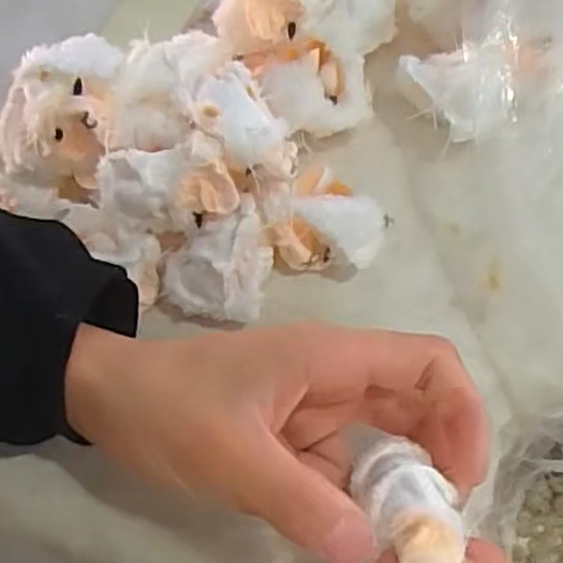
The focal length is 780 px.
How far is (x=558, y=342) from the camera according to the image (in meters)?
0.357

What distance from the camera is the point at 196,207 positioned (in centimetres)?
35.0

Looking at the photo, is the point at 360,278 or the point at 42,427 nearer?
the point at 42,427

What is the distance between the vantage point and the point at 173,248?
1.206ft

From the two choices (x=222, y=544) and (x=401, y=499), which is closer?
(x=401, y=499)

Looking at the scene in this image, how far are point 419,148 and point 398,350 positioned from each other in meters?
0.171

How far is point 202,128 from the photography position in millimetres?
337

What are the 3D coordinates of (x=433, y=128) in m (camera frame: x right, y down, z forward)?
(0.082, -0.082, 0.415)

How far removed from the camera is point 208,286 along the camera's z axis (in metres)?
0.351

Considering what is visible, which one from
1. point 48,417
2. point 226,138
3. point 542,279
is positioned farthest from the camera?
point 542,279

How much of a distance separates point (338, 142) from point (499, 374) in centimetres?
14.8

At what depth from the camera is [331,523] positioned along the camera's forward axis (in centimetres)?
24.5

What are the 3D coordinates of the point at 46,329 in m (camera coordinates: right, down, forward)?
(-0.086, 0.018, 0.289)

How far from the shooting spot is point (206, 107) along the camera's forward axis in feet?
1.093

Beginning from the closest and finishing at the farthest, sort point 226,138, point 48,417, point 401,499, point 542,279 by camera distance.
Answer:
point 401,499 < point 48,417 < point 226,138 < point 542,279

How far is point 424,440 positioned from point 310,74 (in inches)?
7.88

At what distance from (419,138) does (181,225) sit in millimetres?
144

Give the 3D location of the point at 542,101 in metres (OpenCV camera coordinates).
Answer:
(0.136, -0.094, 0.403)

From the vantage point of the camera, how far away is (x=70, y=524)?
1.092 ft

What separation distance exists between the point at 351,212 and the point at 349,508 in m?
0.148

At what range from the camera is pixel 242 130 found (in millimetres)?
333

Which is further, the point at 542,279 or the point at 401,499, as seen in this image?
the point at 542,279

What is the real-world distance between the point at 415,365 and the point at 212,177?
126 millimetres
